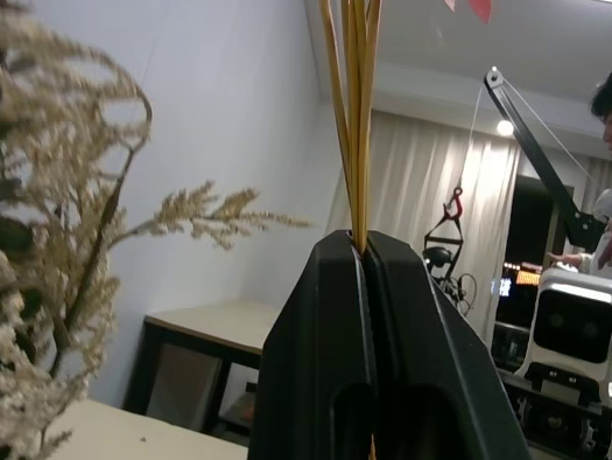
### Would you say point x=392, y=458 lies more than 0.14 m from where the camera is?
no

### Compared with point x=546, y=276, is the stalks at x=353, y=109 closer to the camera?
yes

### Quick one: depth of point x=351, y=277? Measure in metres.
It's 0.072 m away.

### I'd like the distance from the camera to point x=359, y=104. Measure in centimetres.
I'd estimate 8.8 cm.

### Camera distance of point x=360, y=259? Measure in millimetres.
Around 83 mm.

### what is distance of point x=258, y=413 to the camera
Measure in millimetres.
Maybe 62 mm.

